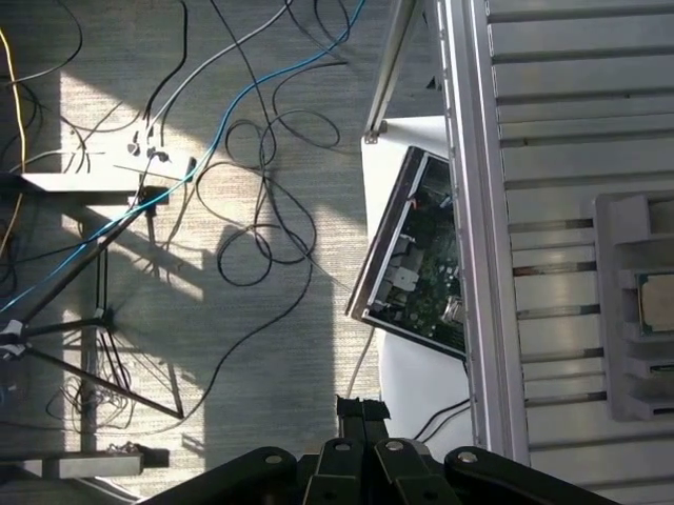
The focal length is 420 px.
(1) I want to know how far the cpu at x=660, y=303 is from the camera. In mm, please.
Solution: 359 mm
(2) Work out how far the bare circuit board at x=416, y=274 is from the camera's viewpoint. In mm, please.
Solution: 1000 mm
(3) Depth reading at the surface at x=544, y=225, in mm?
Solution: 383 mm
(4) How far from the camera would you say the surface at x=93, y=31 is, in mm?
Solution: 1225 mm
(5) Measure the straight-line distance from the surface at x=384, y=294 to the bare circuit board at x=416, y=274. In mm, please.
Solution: 97 mm
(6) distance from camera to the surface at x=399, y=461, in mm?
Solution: 107 mm
